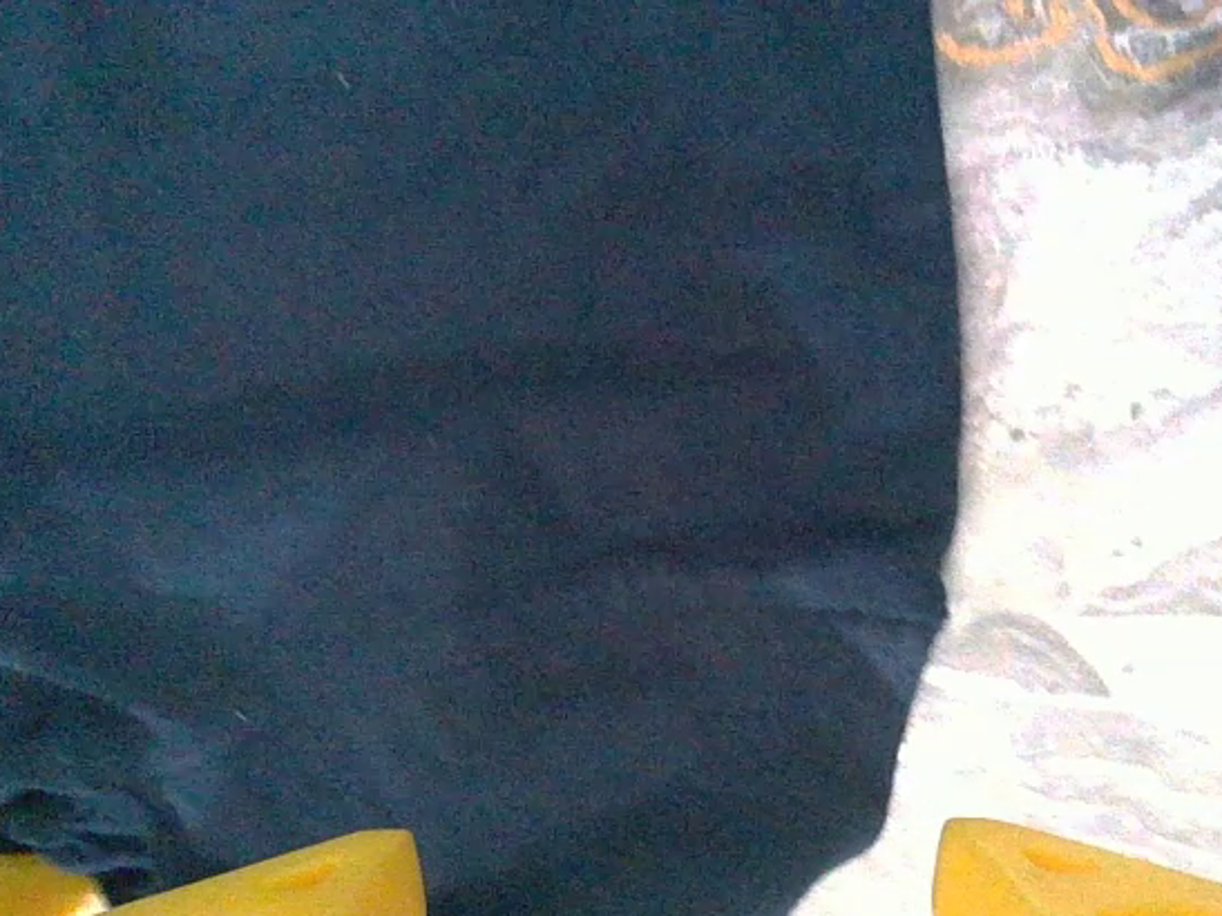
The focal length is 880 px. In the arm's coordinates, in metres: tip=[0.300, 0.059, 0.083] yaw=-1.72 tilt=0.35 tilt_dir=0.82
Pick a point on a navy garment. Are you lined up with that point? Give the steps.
Navy garment: pixel (443, 445)
Spot straight below the gripper: (784, 643)
Error right in the picture ~ -0.064 m
Error up in the picture ~ 0.035 m
Picture right, in the arm's axes = (cos(yaw), sin(yaw)) = (cos(-1.72), sin(-1.72)) = (-0.149, -0.989)
Picture up, in the arm's axes = (-sin(yaw), cos(yaw)) = (0.989, -0.149)
Move = error right * picture right + error up * picture up = -0.064 * (-0.149, -0.989) + 0.035 * (0.989, -0.149) = (0.044, 0.058) m
Goal = tip + move = (0.300, 0.059) + (0.044, 0.058) = (0.344, 0.117) m
Distance to move = sqrt(0.044**2 + 0.058**2) = 0.073 m
Lined up (within 0.02 m)? 0.073 >= 0.02, so no
